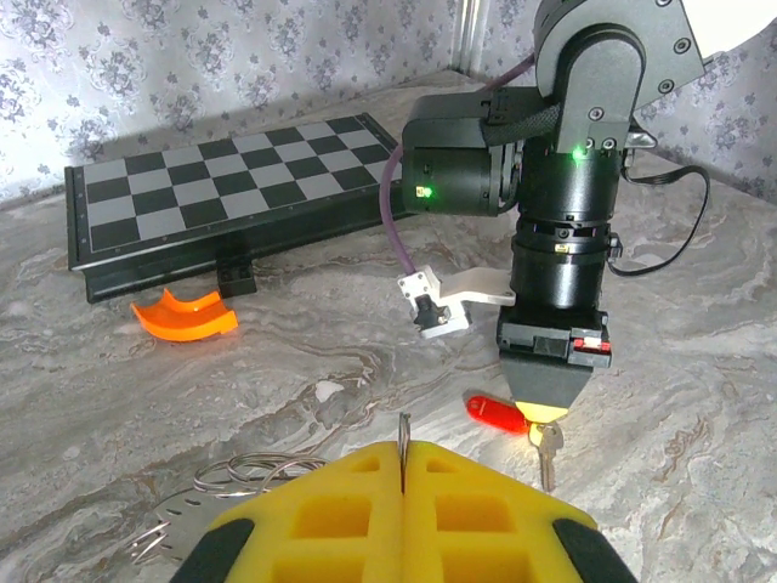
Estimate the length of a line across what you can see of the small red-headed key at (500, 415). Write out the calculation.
True span ≈ 4.8 cm
Edges: (466, 405), (530, 424)
Apparent span = √((530 - 466)² + (424 - 405)²) = 67 px
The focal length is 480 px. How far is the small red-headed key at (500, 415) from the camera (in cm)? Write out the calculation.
Depth = focal length × true span / apparent span = 480 × 4.8 / 67 = 34.4 cm
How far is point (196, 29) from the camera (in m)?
0.58
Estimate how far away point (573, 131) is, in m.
0.24
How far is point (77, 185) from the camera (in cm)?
48.4
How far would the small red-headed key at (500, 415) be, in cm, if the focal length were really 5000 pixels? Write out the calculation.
Depth = focal length × true span / apparent span = 5000 × 4.8 / 67 = 358.2 cm
